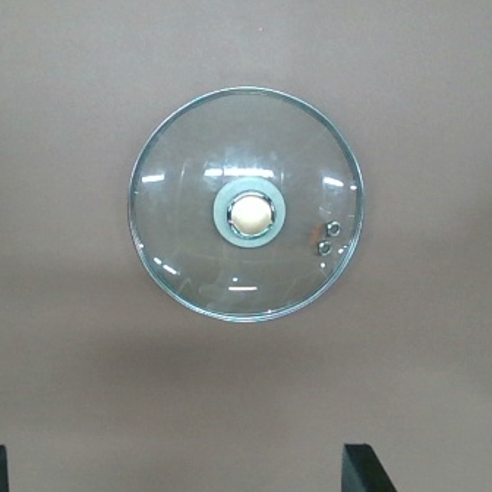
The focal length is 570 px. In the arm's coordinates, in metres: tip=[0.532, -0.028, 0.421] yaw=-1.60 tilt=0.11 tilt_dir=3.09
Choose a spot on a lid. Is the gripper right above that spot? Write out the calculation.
Lid: pixel (194, 239)
Where the gripper would land: (203, 221)
Gap right in the image ~ -0.010 m
Gap up in the image ~ -0.018 m
Image right, in the arm's axes = (cos(yaw), sin(yaw)) = (cos(-1.60), sin(-1.60)) = (-0.029, -1.000)
Image up, in the arm's axes = (-sin(yaw), cos(yaw)) = (1.000, -0.029)
Move = gap right * image right + gap up * image up = -0.010 * (-0.029, -1.000) + (-0.018) * (1.000, -0.029) = (-0.018, 0.011) m
Goal = tip + move = (0.532, -0.028) + (-0.018, 0.011) = (0.514, -0.017) m
Length of the move = sqrt((-0.018)**2 + 0.011**2) = 0.021 m
Lined up (within 0.02 m)? 0.021 >= 0.02, so no
